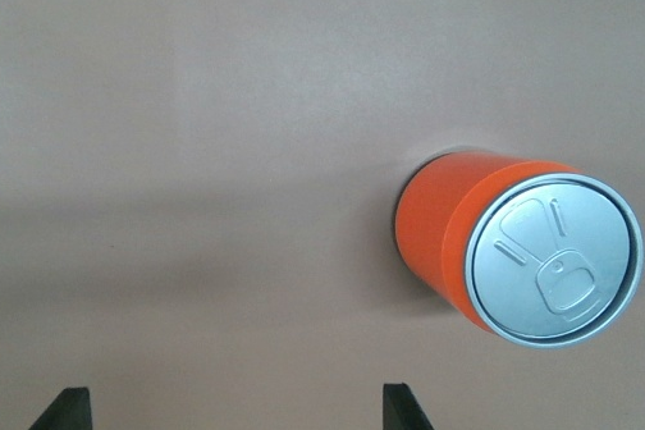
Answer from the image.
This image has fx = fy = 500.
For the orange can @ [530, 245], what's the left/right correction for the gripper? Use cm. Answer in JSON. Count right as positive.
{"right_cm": 24.6}
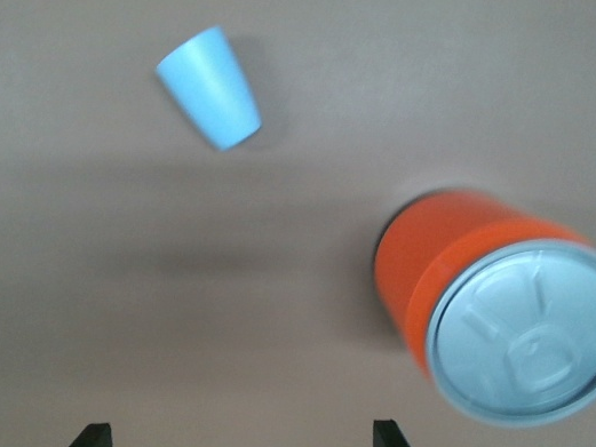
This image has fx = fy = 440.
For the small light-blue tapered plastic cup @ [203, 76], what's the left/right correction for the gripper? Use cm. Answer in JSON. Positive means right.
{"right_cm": -5.4}
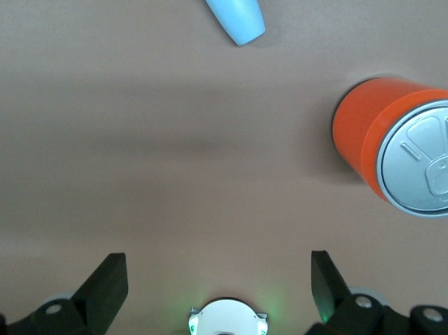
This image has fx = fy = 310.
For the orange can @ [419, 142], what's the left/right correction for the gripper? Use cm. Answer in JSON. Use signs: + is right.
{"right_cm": 24.2}
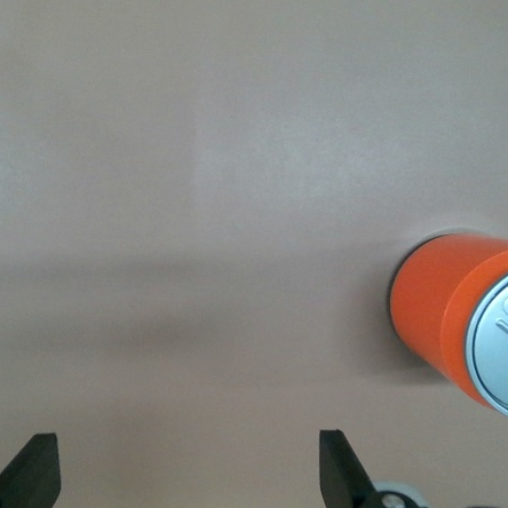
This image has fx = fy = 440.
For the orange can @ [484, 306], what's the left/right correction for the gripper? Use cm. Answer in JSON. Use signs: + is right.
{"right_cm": 26.2}
